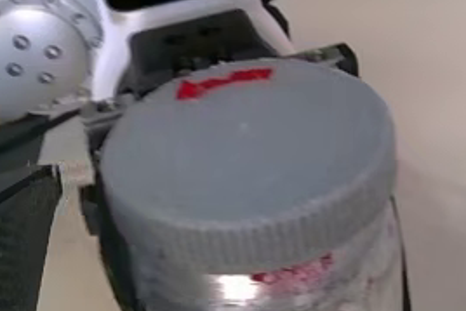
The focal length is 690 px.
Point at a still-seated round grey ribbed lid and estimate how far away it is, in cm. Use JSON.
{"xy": [249, 165], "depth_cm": 10.9}
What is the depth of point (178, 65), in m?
0.19
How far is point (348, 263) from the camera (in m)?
0.11
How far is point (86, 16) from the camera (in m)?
0.27
